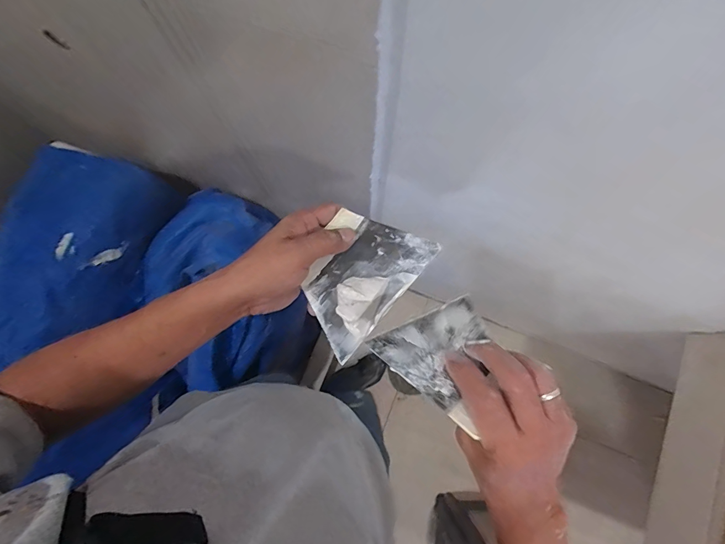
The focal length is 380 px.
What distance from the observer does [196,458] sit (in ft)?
1.061

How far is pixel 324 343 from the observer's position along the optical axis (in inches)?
52.71

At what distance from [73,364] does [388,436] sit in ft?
3.930

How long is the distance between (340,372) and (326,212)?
3.568 feet

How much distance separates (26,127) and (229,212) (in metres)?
0.446

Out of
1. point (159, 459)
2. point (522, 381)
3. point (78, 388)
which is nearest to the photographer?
point (522, 381)

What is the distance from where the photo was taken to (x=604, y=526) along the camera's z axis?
136.3 cm

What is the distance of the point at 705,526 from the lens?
0.625 metres

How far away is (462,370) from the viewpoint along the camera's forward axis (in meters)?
0.285

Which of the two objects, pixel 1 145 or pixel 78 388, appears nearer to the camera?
pixel 78 388

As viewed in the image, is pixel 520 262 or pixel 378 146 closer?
pixel 378 146

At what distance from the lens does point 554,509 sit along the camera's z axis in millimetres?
300

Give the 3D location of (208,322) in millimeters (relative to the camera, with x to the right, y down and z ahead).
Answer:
(-144, 47, 353)

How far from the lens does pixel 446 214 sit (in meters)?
0.734

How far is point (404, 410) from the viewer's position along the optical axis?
1.384 metres

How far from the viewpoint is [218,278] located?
33.7cm

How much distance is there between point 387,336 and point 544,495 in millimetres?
172

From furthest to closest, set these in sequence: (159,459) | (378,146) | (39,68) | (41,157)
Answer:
1. (41,157)
2. (39,68)
3. (378,146)
4. (159,459)

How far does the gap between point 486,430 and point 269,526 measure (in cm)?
17.5

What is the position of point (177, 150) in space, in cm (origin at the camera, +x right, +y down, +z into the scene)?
(-47.1, -31.0, 96.7)

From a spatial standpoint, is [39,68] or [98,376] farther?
[39,68]

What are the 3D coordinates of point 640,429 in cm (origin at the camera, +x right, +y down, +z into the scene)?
(103.4, 58.5, 141.4)

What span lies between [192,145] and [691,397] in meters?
1.230
